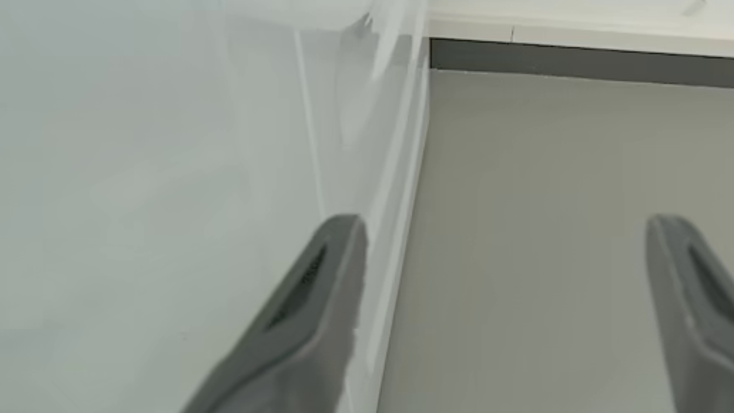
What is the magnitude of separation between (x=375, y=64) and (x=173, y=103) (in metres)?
0.225

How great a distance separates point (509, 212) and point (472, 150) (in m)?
0.105

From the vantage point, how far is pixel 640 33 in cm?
77.7

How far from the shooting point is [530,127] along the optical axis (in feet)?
2.577

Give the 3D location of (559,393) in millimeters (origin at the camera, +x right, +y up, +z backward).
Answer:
(151, -148, -540)

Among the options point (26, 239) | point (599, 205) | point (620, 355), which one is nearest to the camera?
point (26, 239)

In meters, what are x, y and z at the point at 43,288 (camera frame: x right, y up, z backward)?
(-0.117, -0.030, -0.282)

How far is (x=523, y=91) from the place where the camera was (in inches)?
32.91

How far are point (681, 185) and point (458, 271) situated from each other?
266 mm

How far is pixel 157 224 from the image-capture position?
24.6 cm

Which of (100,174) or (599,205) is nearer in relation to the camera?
(100,174)

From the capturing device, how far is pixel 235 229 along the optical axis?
242 mm

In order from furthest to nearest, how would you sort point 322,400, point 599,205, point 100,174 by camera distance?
point 599,205 > point 100,174 > point 322,400

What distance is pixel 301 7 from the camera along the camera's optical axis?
25.8 centimetres

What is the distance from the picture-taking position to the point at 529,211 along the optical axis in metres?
0.690

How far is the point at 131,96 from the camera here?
0.209 m

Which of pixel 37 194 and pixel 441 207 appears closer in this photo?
pixel 37 194

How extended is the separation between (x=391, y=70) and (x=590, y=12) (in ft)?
1.350

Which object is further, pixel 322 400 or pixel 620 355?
pixel 620 355

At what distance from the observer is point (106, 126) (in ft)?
0.717

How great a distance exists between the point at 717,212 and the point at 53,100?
0.631 meters

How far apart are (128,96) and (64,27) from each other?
0.077ft

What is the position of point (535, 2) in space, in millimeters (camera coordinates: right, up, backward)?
(194, 240, -794)
